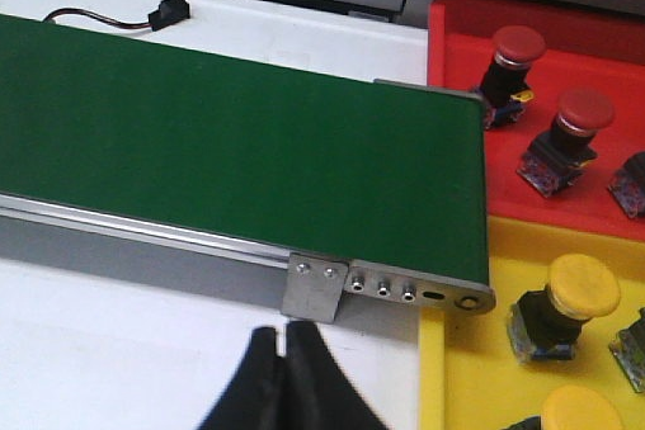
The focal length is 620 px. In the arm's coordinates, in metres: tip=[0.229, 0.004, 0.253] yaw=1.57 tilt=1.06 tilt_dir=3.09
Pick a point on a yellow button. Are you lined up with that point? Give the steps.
Yellow button: at (583, 429)
Spot straight below the gripper: below the image
Error right in the image ≈ 0.146 m
Error up in the image ≈ 0.054 m
Image right, in the arm's axes = (cos(yaw), sin(yaw)) = (cos(1.57), sin(1.57)) = (0.001, 1.000)
Image up, in the arm's axes = (-sin(yaw), cos(yaw)) = (-1.000, 0.001)
Move = error right * image right + error up * image up = 0.146 * (0.001, 1.000) + 0.054 * (-1.000, 0.001) = (-0.054, 0.146) m
New position = tip + move = (0.229, 0.004) + (-0.054, 0.146) = (0.175, 0.150) m
Distance to move = sqrt((-0.054)^2 + 0.146^2) = 0.156 m
Lined up (within 0.02 m)? 0.156 >= 0.02, so no
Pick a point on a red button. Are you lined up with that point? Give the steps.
Red button: at (518, 42)
Spot straight below the gripper: below the image
Error right in the image ≈ 0.184 m
Error up in the image ≈ 0.334 m
Image right, in the arm's axes = (cos(yaw), sin(yaw)) = (cos(1.57), sin(1.57)) = (0.001, 1.000)
Image up, in the arm's axes = (-sin(yaw), cos(yaw)) = (-1.000, 0.001)
Move = error right * image right + error up * image up = 0.184 * (0.001, 1.000) + 0.334 * (-1.000, 0.001) = (-0.334, 0.184) m
New position = tip + move = (0.229, 0.004) + (-0.334, 0.184) = (-0.105, 0.188) m
Distance to move = sqrt((-0.334)^2 + 0.184^2) = 0.381 m
Lined up (within 0.02 m)? 0.381 >= 0.02, so no
